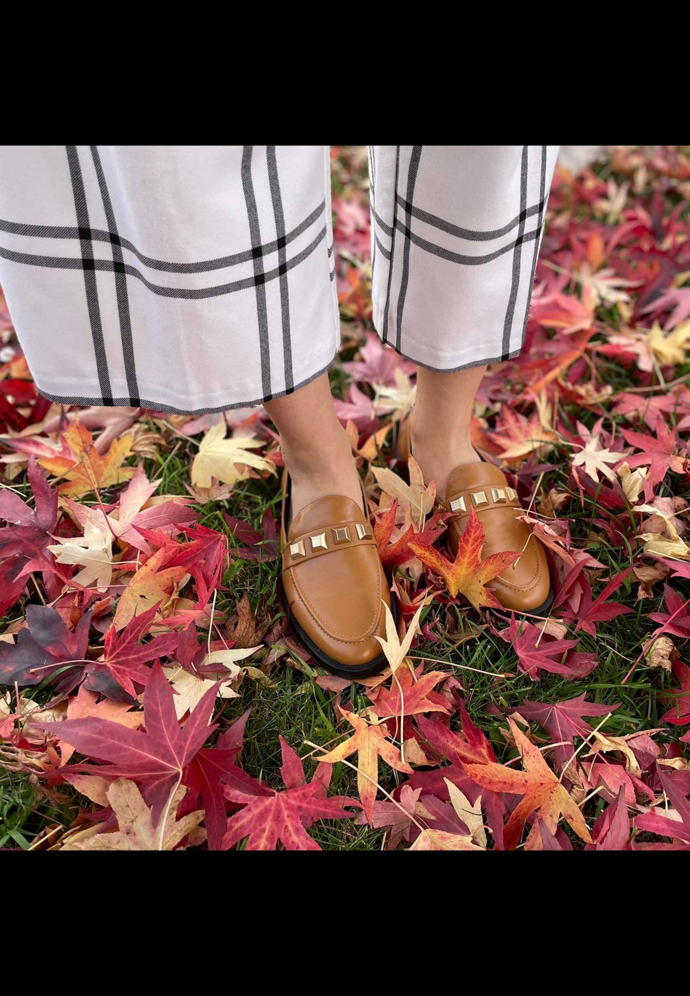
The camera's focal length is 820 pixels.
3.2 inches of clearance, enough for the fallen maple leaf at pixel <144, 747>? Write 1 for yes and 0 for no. 0
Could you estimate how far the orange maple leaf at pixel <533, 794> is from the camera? 23.9 inches
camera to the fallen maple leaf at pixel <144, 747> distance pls 22.7 inches
